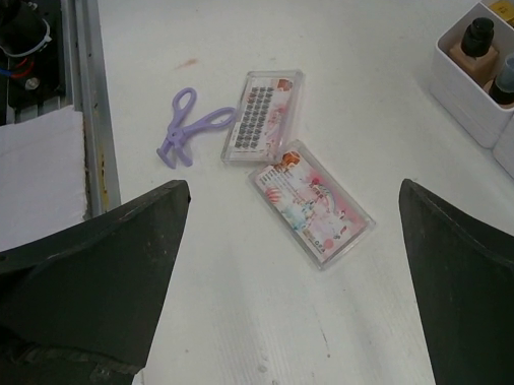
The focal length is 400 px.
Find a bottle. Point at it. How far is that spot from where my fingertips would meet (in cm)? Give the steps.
Where the fingertips would meet: pixel (293, 191), depth ≈ 14.9 cm
Bottle: pixel (475, 55), depth ≈ 33.8 cm
Forward = object depth − fingertip depth = 33.8 − 14.9 = 18.9 cm
Right of the fingertips ≈ 14.8 cm
Down from the fingertips ≈ -9.5 cm
Straight-line distance = √(forward² + right² + down²) = √(18.9² + 14.8² + (-9.5)²) = 25.8 cm
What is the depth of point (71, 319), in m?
0.079
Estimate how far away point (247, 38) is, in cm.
48.9
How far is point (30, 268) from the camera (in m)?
0.069
